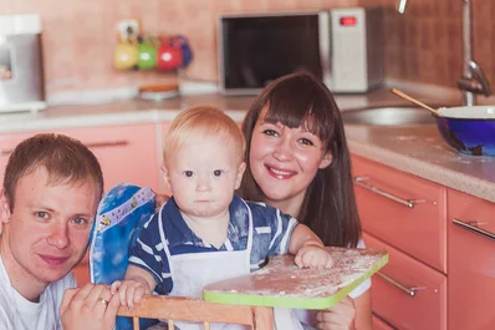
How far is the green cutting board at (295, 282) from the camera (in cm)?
160.4
